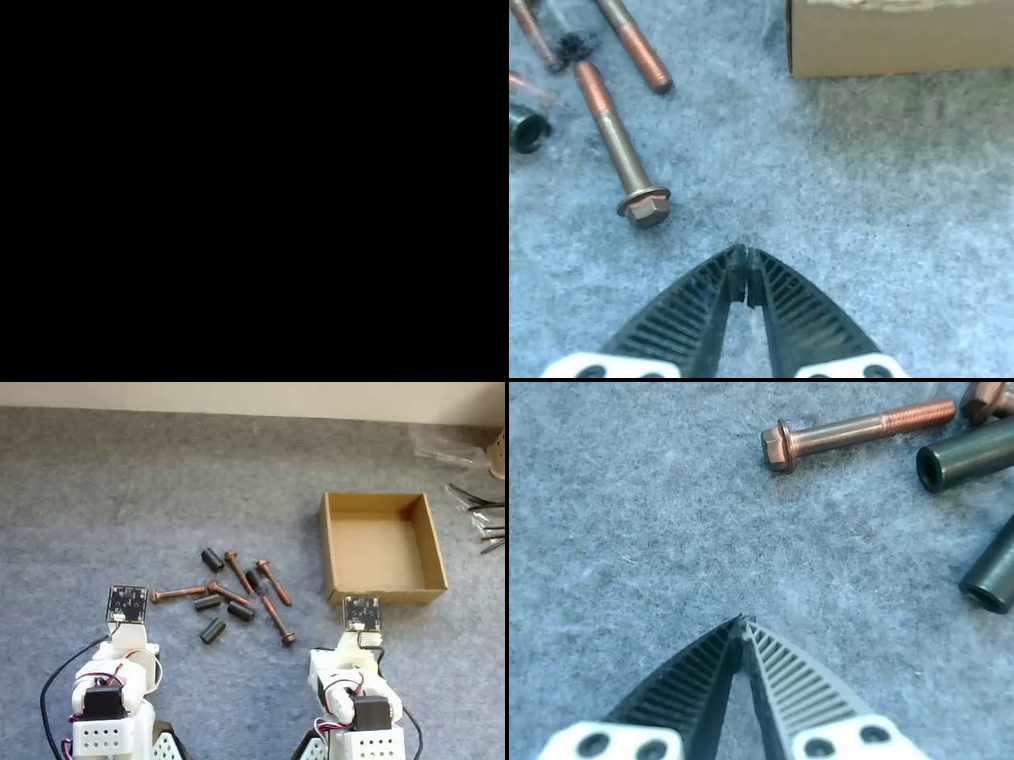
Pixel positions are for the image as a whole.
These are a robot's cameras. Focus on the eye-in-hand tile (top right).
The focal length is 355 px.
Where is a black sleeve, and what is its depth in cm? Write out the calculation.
Position in the image: (526, 130)
Edges: (530, 108), (530, 153)
Apparent size = 153 - 108 = 45 px
Real size ≈ 1.9 cm
Distance = focal length × real size / apparent size = 355 × 1.9 / 45 = 15.0 cm
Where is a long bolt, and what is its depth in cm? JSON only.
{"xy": [616, 141], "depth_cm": 14.0}
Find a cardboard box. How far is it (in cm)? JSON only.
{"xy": [899, 40], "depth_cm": 11.2}
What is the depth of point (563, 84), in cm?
15.2
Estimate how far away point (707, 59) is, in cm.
14.9
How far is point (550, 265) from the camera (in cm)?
14.2
